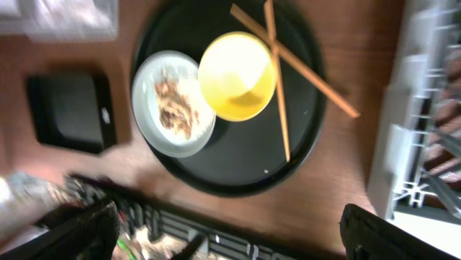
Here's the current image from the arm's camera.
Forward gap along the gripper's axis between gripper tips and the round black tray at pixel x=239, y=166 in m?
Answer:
0.282 metres
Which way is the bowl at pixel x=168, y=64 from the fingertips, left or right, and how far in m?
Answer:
Left: 0.110 metres
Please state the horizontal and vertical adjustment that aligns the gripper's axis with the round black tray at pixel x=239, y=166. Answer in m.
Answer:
Right: 0.018 metres, then down: 0.163 metres
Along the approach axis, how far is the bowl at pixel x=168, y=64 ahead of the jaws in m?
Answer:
0.360 metres
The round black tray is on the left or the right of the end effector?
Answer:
Right
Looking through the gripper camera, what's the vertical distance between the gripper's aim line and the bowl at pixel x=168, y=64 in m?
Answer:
Up: 0.002 metres
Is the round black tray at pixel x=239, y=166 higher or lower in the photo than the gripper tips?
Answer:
Higher
